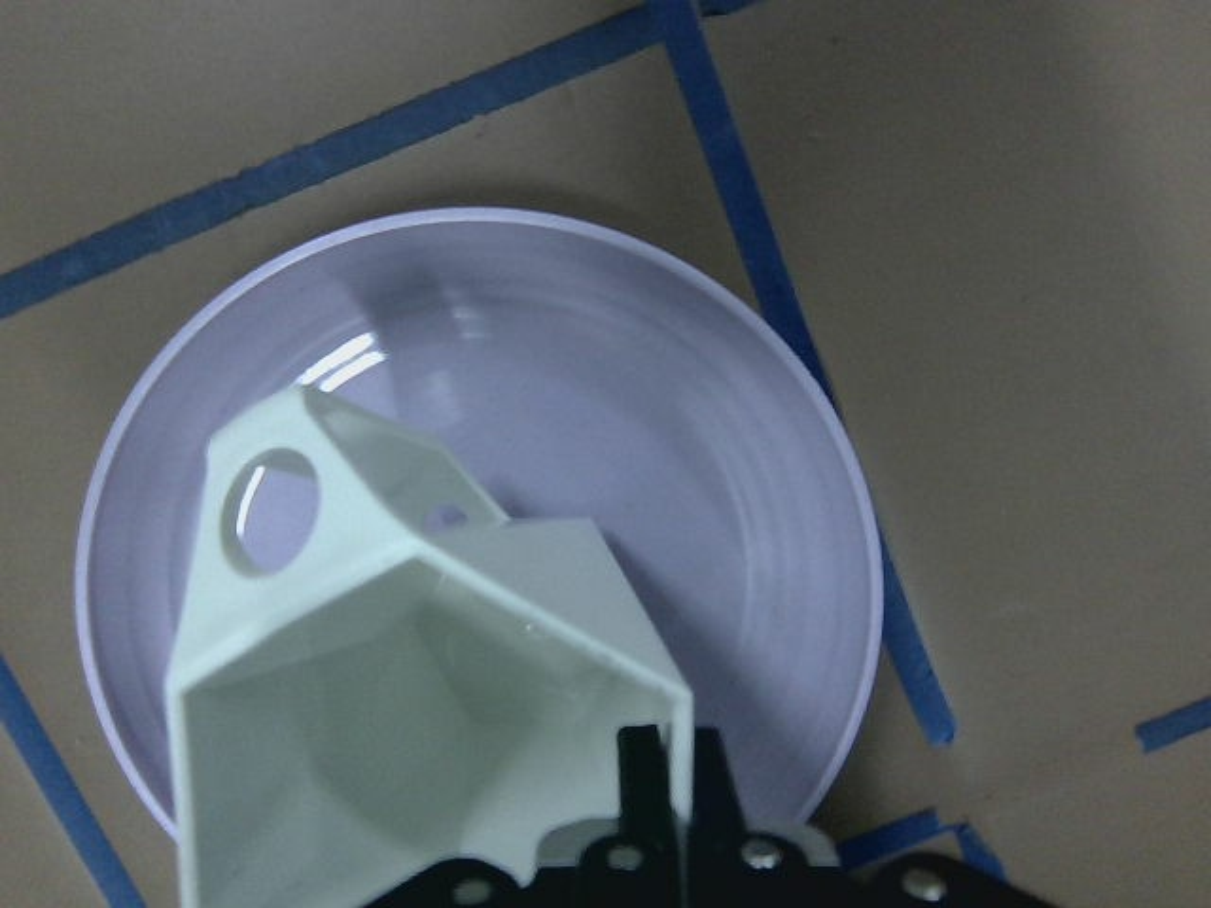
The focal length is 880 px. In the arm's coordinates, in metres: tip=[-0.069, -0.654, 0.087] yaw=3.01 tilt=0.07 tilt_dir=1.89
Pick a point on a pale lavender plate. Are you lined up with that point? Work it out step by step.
Pale lavender plate: pixel (625, 419)
Spot straight below the gripper: (646, 616)
Error right in the picture ≈ -0.005 m
Error up in the picture ≈ 0.055 m
Picture right, in the arm's axes = (cos(yaw), sin(yaw)) = (cos(3.01), sin(3.01)) = (-0.991, 0.131)
Picture up, in the arm's axes = (-sin(yaw), cos(yaw)) = (-0.131, -0.991)
Move = error right × picture right + error up × picture up = -0.005 × (-0.991, 0.131) + 0.055 × (-0.131, -0.991) = (-0.002, -0.055) m
Goal = tip + move = (-0.069, -0.654) + (-0.002, -0.055) = (-0.071, -0.709) m
Distance to move = √((-0.002)² + (-0.055)²) = 0.055 m
Lined up (within 0.02 m)? 0.055 ≥ 0.02, so no
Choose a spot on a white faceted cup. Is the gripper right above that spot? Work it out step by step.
White faceted cup: pixel (419, 702)
Spot straight below the gripper: (646, 616)
Error right in the picture ≈ -0.057 m
Error up in the picture ≈ -0.011 m
Picture right, in the arm's axes = (cos(yaw), sin(yaw)) = (cos(3.01), sin(3.01)) = (-0.991, 0.131)
Picture up, in the arm's axes = (-sin(yaw), cos(yaw)) = (-0.131, -0.991)
Move = error right × picture right + error up × picture up = -0.057 × (-0.991, 0.131) + (-0.011) × (-0.131, -0.991) = (0.058, 0.003) m
Goal = tip + move = (-0.069, -0.654) + (0.058, 0.003) = (-0.011, -0.651) m
Distance to move = √(0.058² + 0.003²) = 0.058 m
Lined up (within 0.02 m)? 0.058 ≥ 0.02, so no
